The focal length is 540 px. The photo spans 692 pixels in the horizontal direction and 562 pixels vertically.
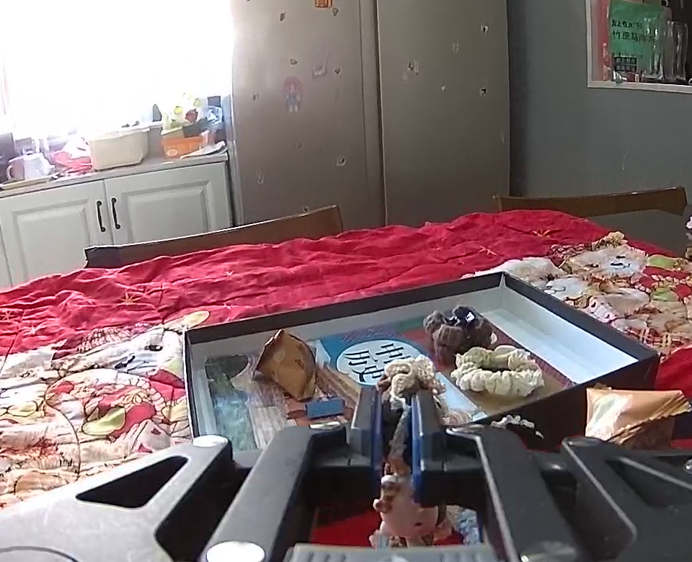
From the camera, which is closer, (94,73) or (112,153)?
(112,153)

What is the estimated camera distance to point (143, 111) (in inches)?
83.79

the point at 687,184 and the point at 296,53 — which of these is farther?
the point at 296,53

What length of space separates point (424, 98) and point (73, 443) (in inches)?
59.07

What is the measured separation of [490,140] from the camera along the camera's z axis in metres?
1.710

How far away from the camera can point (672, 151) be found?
1.135 m

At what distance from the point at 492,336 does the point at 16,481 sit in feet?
1.345

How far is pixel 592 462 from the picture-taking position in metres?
0.081

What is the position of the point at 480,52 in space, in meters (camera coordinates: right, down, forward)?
(0.430, -0.750, 1.610)

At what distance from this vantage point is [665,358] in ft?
1.331

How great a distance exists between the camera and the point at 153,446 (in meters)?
0.349

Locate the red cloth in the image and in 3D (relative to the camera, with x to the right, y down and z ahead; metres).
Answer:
(63, 312), at (-0.345, 0.039, 0.587)

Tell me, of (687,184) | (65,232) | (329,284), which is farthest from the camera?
(65,232)

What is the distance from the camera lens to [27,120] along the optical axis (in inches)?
79.13

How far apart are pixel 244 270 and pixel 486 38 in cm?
134.1

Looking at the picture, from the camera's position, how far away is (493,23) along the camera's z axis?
158.7cm

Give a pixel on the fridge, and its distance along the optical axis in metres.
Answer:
[373,45], 1.516 metres

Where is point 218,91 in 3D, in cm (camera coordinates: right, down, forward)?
(-54.6, -78.7, 210.7)

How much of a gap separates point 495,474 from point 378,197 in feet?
5.297
